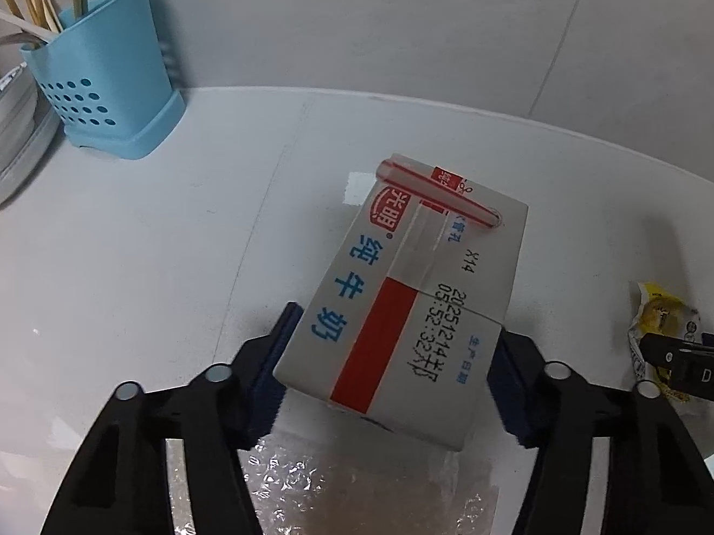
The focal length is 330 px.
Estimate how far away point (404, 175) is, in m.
0.084
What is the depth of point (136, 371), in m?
0.136
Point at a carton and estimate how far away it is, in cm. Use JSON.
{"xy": [406, 306], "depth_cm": 6.6}
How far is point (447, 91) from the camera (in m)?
0.254
